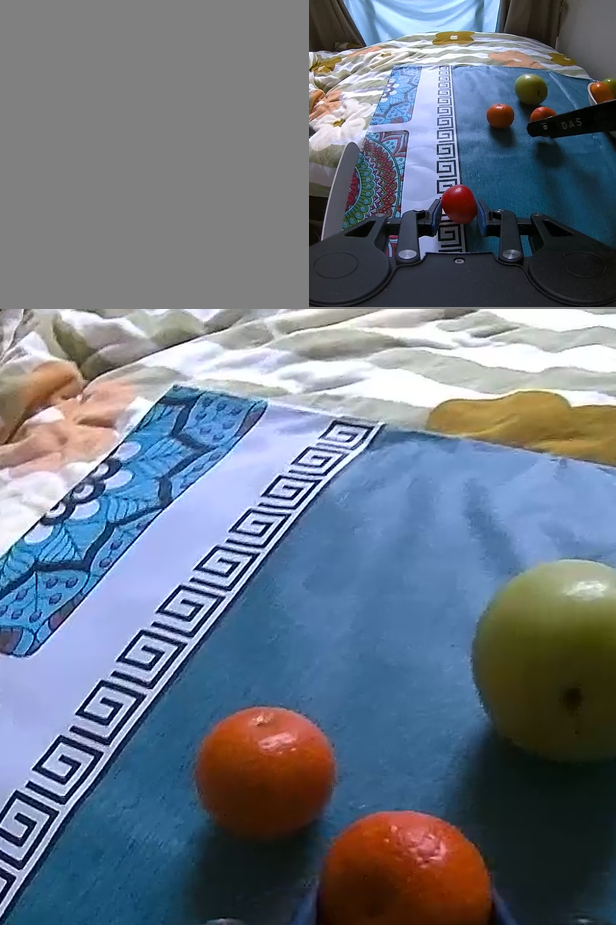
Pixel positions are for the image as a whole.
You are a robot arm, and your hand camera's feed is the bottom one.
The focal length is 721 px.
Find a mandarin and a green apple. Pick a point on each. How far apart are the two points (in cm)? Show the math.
Mandarin: at (404, 892), depth ~ 12.3 cm
Green apple: at (572, 660), depth ~ 17.1 cm
Gap in the image plane ~ 6.1 cm
Depth gap = 17.1 - 12.3 = 4.8 cm
Distance = sqrt(gap in the image plane**2 + depth gap**2) = sqrt(6.1**2 + 4.8**2) = 7.8 cm
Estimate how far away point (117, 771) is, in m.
0.213
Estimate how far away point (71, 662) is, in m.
0.243
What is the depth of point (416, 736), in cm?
21.1
